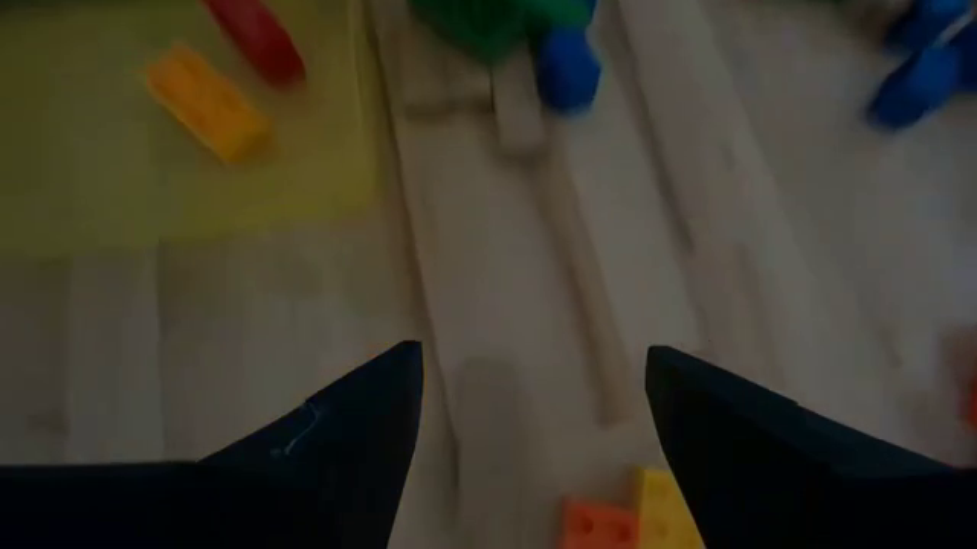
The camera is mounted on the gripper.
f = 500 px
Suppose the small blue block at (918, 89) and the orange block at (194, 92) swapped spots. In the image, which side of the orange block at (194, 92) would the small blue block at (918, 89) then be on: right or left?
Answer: left
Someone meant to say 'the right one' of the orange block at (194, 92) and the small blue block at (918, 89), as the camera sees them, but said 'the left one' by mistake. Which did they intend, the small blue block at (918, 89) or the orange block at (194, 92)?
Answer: the small blue block
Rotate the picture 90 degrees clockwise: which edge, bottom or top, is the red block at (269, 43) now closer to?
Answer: top
